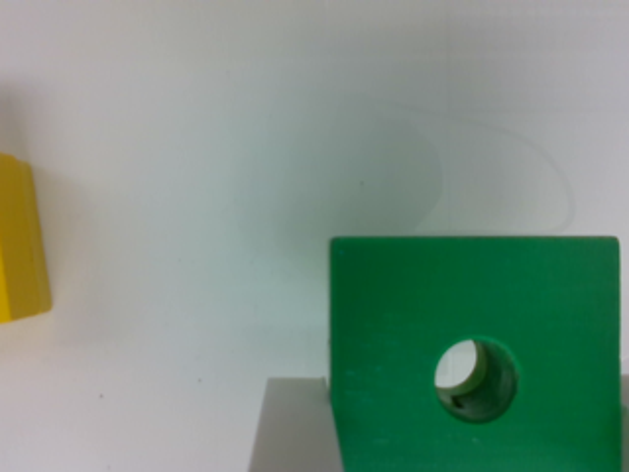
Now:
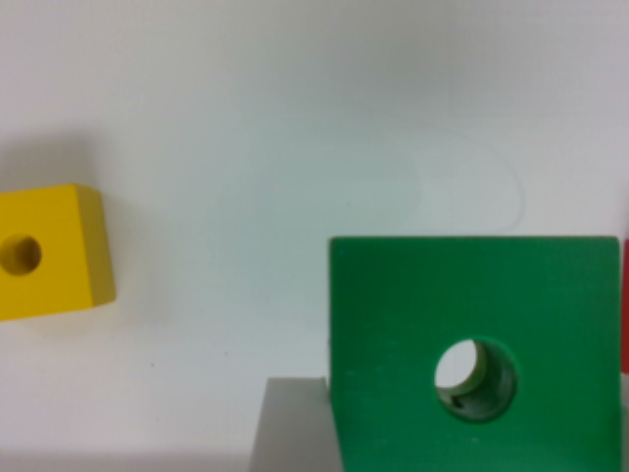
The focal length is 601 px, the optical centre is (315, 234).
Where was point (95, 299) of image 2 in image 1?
[16, 310]
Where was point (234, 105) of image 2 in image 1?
[210, 50]
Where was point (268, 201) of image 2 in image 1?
[255, 179]
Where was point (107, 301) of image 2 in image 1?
[37, 312]
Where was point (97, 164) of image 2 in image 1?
[26, 127]
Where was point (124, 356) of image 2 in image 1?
[62, 384]
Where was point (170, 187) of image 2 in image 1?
[124, 159]
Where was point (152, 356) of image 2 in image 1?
[99, 384]
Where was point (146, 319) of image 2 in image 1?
[92, 335]
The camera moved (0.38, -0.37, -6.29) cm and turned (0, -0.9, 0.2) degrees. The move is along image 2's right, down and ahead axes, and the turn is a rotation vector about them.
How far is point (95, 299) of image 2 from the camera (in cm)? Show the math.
Match in image 1: (16, 310)
Lens distortion: small
Corrected for the turn = (16, 310) rotated by (0, 0.9, -0.2) degrees = (28, 310)
Parallax in x = 28 - 95 = -67 px
Pixels from centre = 28 - 315 = -287 px
Depth = (focal length × move right - pixels from centre × move ahead) / parallax = (601 × 0.38 - (-287) × (-6.29)) / (-67) = (228.38 - 1805.23) / (-67) = -1576.85 / (-67) = 23.5 cm
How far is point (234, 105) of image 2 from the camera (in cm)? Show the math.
Match in image 1: (210, 50)
Lens distortion: small
Corrected for the turn = (210, 50) rotated by (0, 0.9, -0.2) degrees = (219, 51)
Parallax in y = 51 - 105 = -54 px
Pixels from centre = 51 - 234 = -183 px
Depth = (focal length × move down - pixels from centre × move ahead) / parallax = (601 × (-0.37) - (-183) × (-6.29)) / (-54) = (-222.37 - 1151.07) / (-54) = -1373.44 / (-54) = 25.4 cm
